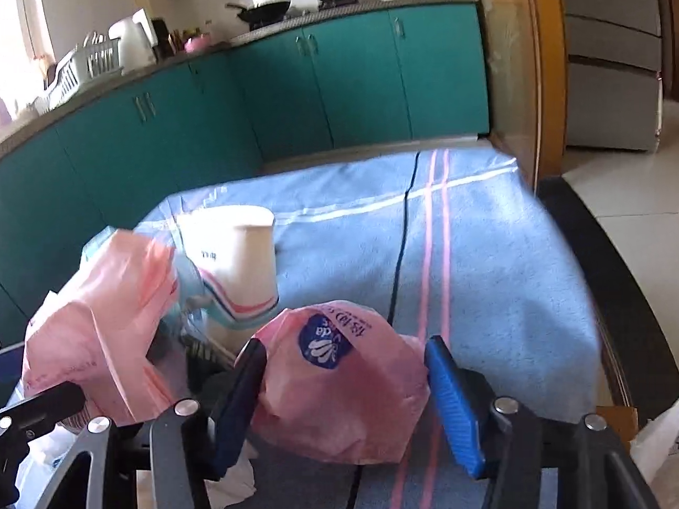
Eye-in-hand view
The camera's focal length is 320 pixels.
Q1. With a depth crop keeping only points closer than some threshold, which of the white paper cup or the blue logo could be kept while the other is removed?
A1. the blue logo

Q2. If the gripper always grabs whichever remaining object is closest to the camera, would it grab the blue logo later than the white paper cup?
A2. no

